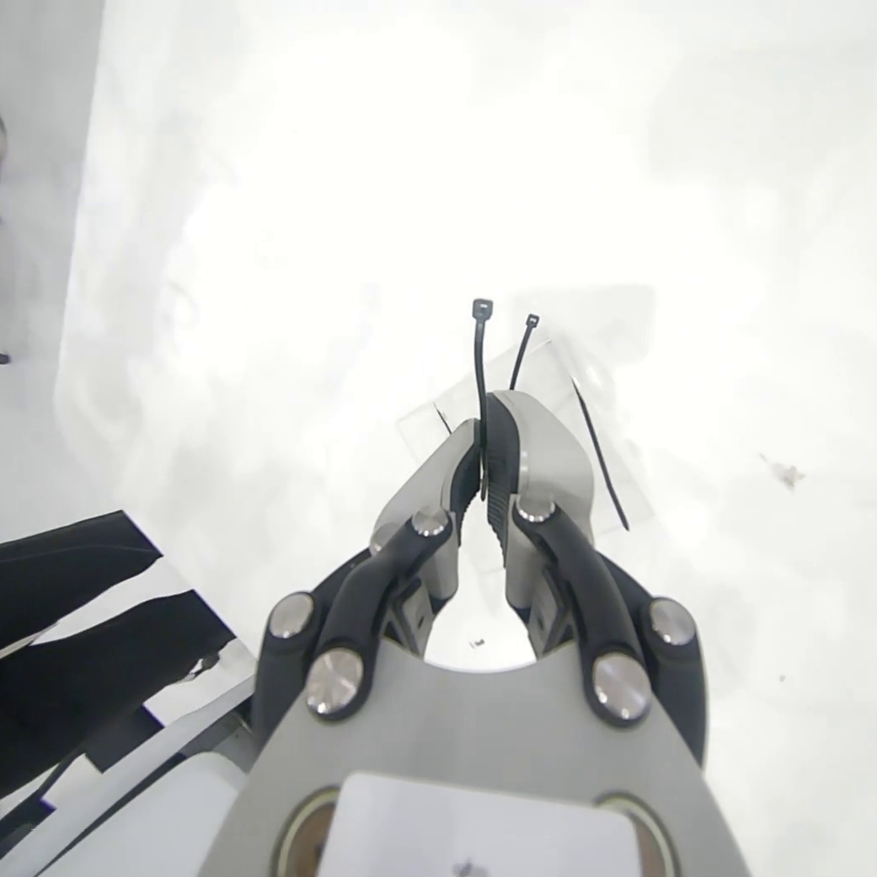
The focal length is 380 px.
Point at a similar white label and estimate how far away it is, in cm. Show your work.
Position in the image: (489, 832)
Endpoints: (329, 831), (636, 831)
Apparent span = 636 - 329 = 307 px
True span ~ 3.6 cm
Depth = focal length * true span / apparent span = 380 * 3.6 / 307 = 4.5 cm
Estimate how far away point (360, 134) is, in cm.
21.0
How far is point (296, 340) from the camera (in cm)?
25.4
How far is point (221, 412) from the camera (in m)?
0.296
